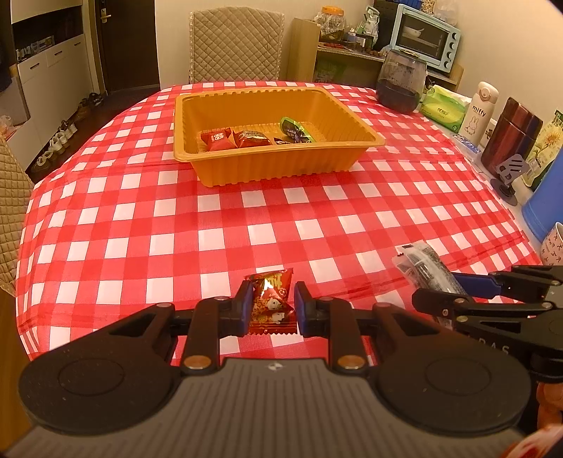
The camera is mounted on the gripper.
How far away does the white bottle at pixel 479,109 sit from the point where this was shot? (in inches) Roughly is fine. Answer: 18 inches
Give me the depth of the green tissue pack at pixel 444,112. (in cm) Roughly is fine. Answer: 59 centimetres
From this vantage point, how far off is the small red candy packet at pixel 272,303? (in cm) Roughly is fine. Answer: 14 centimetres
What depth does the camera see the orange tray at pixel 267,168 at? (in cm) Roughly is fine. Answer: 33 centimetres
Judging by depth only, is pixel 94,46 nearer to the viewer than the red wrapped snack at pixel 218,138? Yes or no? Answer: no
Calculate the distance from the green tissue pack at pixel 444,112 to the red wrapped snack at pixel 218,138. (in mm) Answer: 645 millimetres
